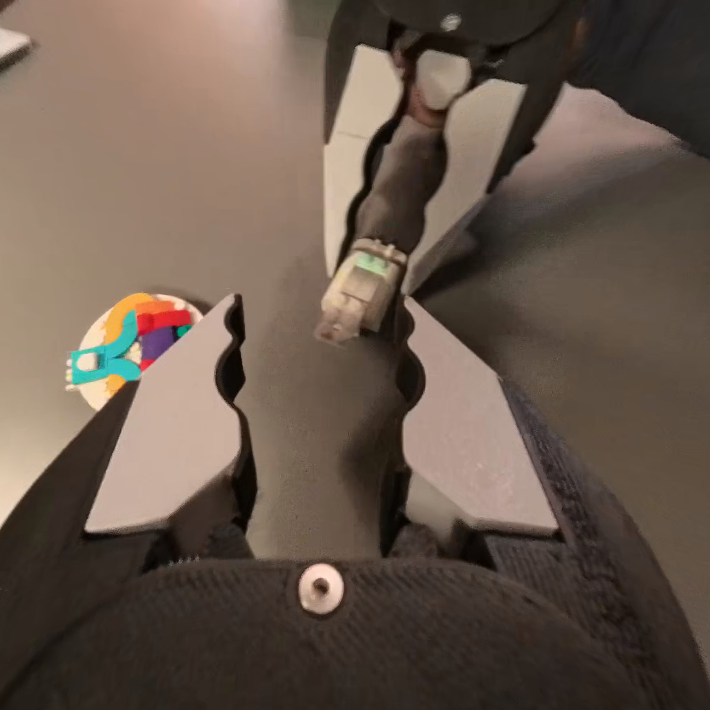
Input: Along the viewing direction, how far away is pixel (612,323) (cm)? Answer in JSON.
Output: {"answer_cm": 20.4}
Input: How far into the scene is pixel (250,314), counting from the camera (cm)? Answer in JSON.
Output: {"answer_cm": 19.2}
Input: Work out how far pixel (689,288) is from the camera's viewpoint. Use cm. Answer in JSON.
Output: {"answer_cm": 21.4}
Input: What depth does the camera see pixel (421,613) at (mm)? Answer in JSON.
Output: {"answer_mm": 51}
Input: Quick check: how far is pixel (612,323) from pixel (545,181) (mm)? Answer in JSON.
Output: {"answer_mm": 99}
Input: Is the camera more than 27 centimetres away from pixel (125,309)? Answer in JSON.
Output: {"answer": false}
